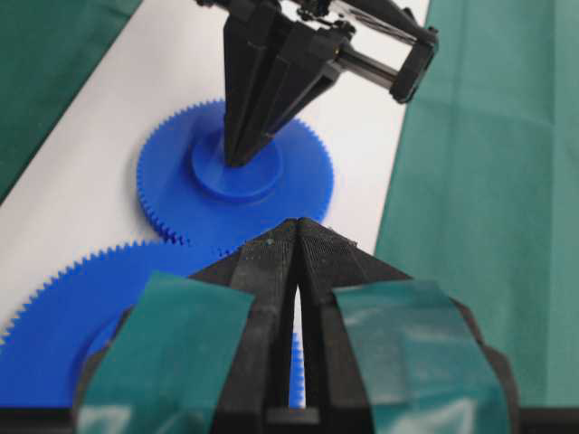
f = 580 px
(1) What's the camera depth reading for point (x=37, y=266) (millimetres)? No need to be exact.
Solution: 278
(2) Who is nearer to the camera, point (x=384, y=324) or point (x=497, y=296)?
Solution: point (x=384, y=324)
(3) Tell me how far into the scene point (x=172, y=359) sits, measured from the camera. I need it in millimetres. No need to be exact.
Solution: 70
(4) So how far away from us is point (x=222, y=145) in this picture (millimetres)? No need to be exact.
Solution: 313
